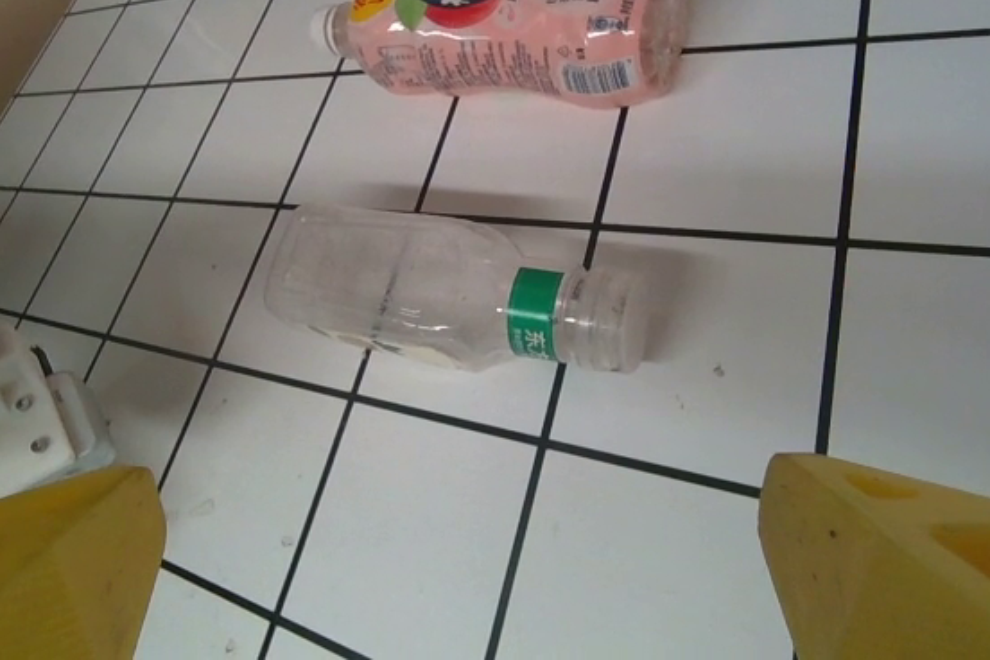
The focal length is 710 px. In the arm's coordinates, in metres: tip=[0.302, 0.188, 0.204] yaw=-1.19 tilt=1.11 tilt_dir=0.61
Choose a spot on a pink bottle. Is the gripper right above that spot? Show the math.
Pink bottle: at (504, 24)
Spot straight below the gripper: (702, 627)
Gap right in the picture ≈ -0.027 m
Gap up in the picture ≈ 0.249 m
Picture right, in the arm's axes = (cos(yaw), sin(yaw)) = (cos(-1.19), sin(-1.19)) = (0.372, -0.928)
Picture up, in the arm's axes = (-sin(yaw), cos(yaw)) = (0.928, 0.372)
Move = gap right × picture right + gap up × picture up = -0.027 × (0.372, -0.928) + 0.249 × (0.928, 0.372) = (0.221, 0.118) m
Target = tip + move = (0.302, 0.188) + (0.221, 0.118) = (0.523, 0.306) m
Distance to move = √(0.221² + 0.118²) = 0.251 m
Lined up (within 0.02 m)? 0.251 ≥ 0.02, so no
